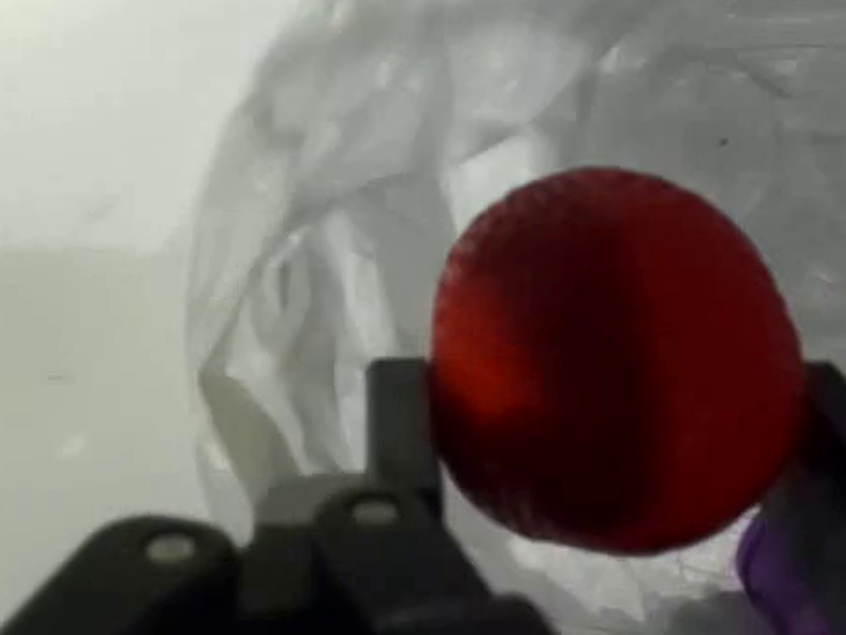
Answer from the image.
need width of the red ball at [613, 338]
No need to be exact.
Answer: 4 centimetres
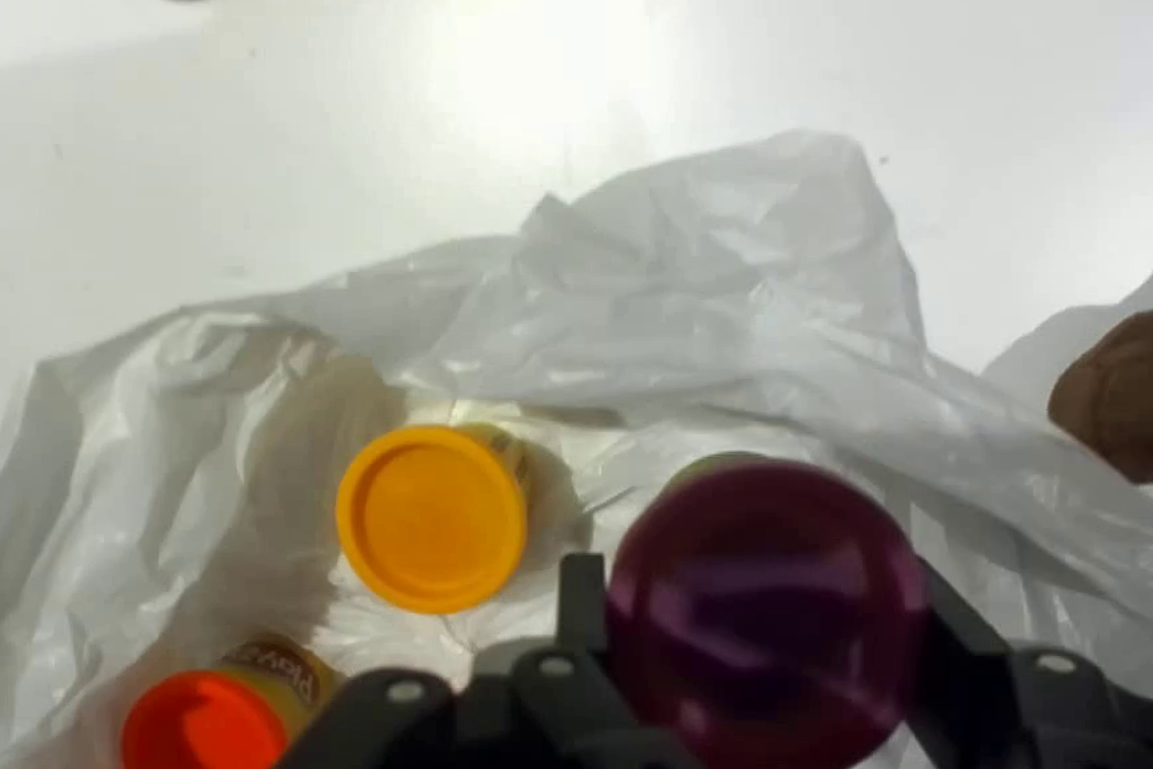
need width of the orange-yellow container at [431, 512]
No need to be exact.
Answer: 5 centimetres
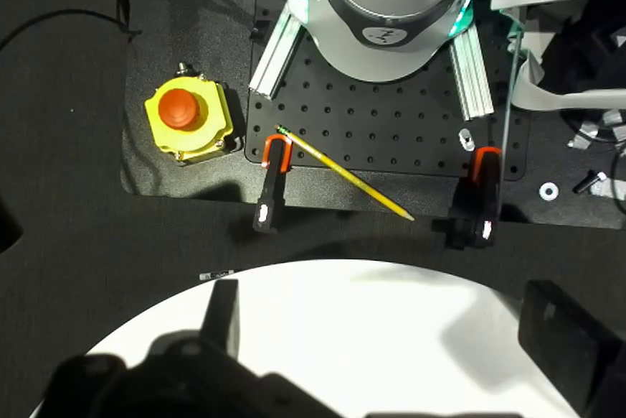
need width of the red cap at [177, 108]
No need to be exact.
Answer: 4 centimetres
